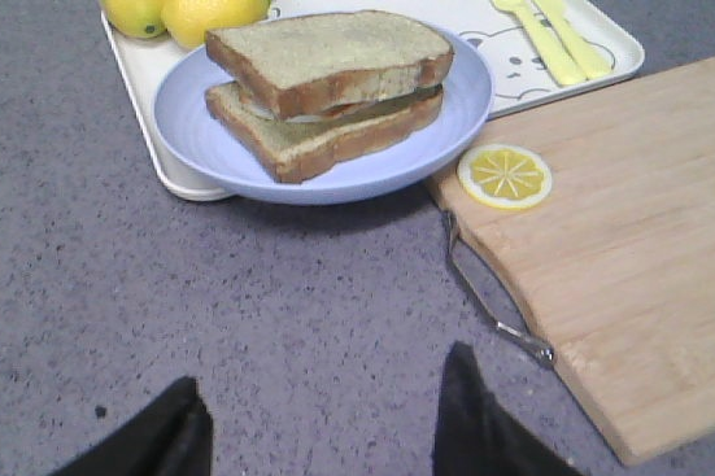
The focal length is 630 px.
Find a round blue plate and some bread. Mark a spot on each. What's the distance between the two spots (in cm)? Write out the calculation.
Round blue plate: at (199, 142), depth ≈ 43.2 cm
Bread: at (309, 64), depth ≈ 37.1 cm
Gap in the image plane ≈ 8.3 cm
Depth gap = 43.2 - 37.1 = 6.1 cm
Distance = sqrt(gap in the image plane^2 + depth gap^2) = sqrt(8.3^2 + 6.1^2) = 10.3 cm
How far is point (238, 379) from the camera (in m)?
0.337
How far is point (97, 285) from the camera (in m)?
0.377
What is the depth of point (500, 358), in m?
0.342
